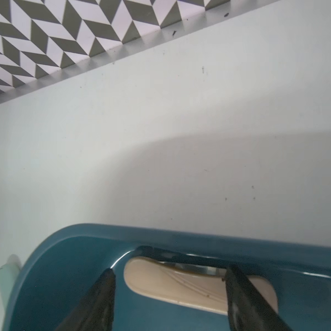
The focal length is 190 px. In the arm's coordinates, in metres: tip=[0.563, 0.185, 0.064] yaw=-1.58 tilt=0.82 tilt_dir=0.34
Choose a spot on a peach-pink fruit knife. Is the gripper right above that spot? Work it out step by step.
Peach-pink fruit knife: at (181, 284)
Going straight down, the gripper lands at: (170, 271)
Gap right in the picture ≈ 0.006 m
Gap up in the picture ≈ -0.006 m
Picture right, in the arm's axes = (cos(yaw), sin(yaw)) = (cos(-1.58), sin(-1.58)) = (-0.009, -1.000)
Picture up, in the arm's axes = (-sin(yaw), cos(yaw)) = (1.000, -0.009)
Move = gap right · picture right + gap up · picture up = 0.006 · (-0.009, -1.000) + (-0.006) · (1.000, -0.009) = (-0.006, -0.006) m
New position = tip + move = (0.563, 0.185) + (-0.006, -0.006) = (0.557, 0.179) m
Distance to move = √((-0.006)² + (-0.006)²) = 0.008 m
Lined up (within 0.02 m)? 0.008 < 0.02, so yes
